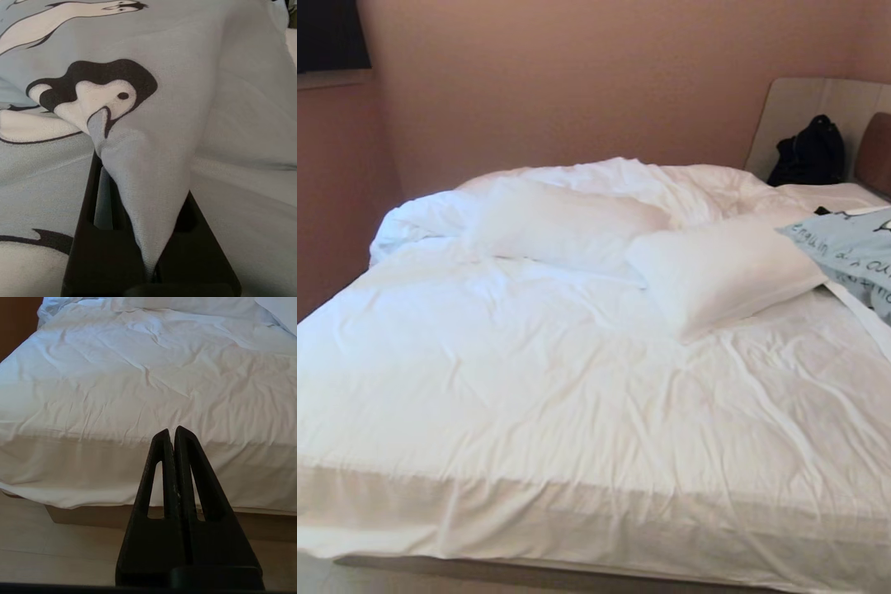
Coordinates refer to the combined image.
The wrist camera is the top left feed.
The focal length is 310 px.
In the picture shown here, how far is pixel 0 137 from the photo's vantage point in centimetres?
14.0

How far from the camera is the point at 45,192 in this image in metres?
0.120

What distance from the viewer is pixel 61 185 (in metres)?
0.122

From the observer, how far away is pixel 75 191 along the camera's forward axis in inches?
4.74

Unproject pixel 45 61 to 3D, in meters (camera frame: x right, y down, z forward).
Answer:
(-0.054, -0.046, 0.160)

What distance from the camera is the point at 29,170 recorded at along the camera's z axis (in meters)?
0.128

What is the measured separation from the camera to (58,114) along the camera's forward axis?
0.135m

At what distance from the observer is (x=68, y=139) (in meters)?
0.132

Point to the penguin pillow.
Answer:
(135,46)

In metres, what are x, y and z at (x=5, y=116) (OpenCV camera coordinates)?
(-0.072, -0.016, 0.149)

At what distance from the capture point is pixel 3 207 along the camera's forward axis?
11.5 centimetres
